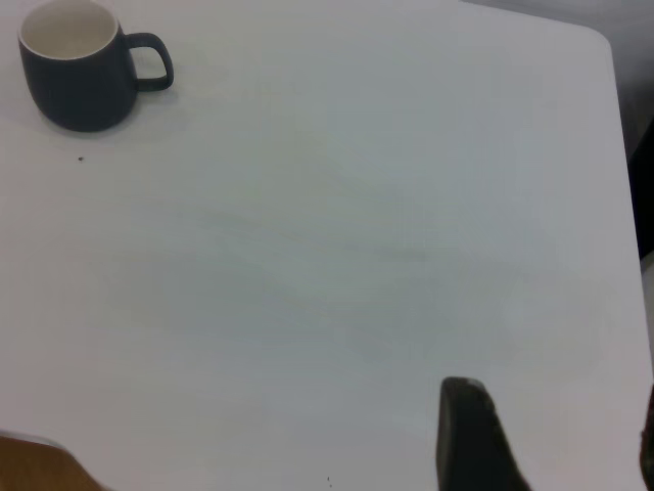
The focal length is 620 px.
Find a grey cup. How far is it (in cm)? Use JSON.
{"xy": [77, 67], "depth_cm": 49.9}
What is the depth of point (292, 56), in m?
0.64
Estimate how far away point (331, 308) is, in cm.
50.1
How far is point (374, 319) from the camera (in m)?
0.50
